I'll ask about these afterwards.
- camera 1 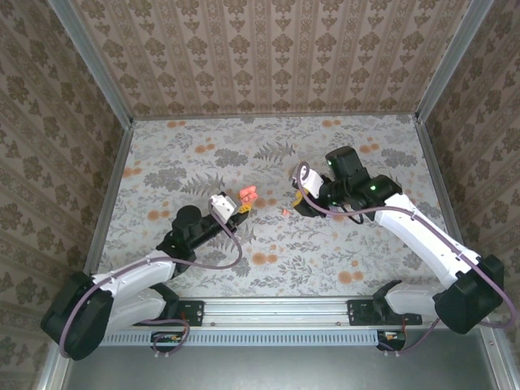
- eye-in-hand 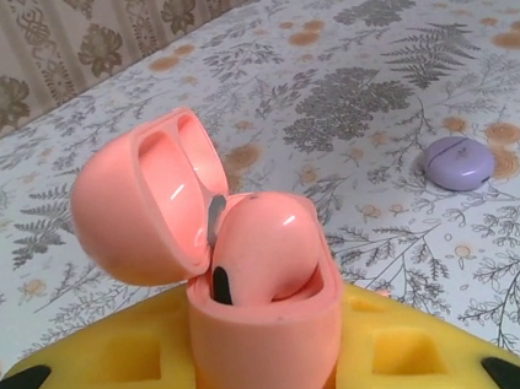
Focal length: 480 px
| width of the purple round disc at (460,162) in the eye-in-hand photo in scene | 5 centimetres |
